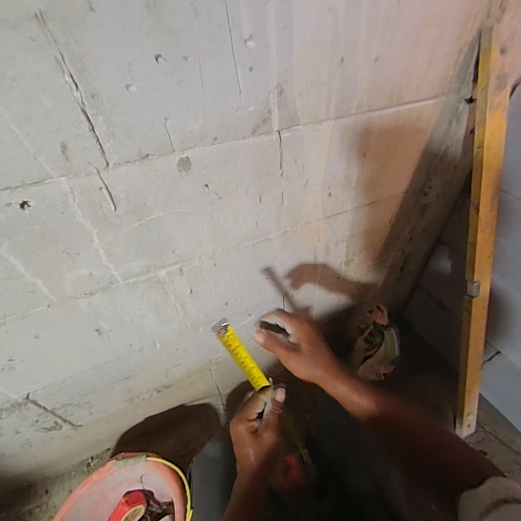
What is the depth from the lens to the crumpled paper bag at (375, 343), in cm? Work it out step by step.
Edge pixels: (383, 305), (368, 380)
Actual span across the line of sight ~ 22.1 cm
Span in the image = sqrt((383 - 368)**2 + (380 - 305)**2) = 76 px
Focal length ~ 260 px
Distance from the camera = focal length * actual span / span in the image = 260 * 22.1 / 76 = 75.6 cm
